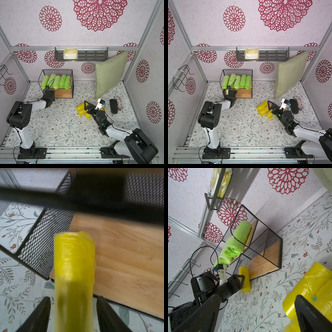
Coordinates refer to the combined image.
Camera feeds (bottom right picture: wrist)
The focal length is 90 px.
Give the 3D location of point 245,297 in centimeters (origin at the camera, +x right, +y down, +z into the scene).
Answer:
(-2.0, 24.0, 50.1)

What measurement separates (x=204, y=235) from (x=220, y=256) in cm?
52.8

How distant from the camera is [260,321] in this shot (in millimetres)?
331

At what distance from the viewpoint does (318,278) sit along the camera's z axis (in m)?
0.19

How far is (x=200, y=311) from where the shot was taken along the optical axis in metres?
0.07

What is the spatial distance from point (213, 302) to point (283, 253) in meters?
0.37

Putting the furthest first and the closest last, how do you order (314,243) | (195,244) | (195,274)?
(195,244), (195,274), (314,243)

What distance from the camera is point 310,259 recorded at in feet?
0.89

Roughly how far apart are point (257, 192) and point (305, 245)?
35.0 cm

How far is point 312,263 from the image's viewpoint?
26.0 cm

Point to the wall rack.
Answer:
(212, 196)

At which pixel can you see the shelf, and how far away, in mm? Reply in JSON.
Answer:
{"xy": [272, 247], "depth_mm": 481}

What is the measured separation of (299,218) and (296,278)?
28.8cm

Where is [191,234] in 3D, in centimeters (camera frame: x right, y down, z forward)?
(-49.2, -12.5, 81.8)

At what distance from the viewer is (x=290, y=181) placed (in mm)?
403

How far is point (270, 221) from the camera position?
1.879 ft

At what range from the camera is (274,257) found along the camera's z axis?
0.42 meters

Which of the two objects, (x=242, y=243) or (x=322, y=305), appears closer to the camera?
(x=322, y=305)

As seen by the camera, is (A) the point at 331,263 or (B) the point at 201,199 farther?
(B) the point at 201,199
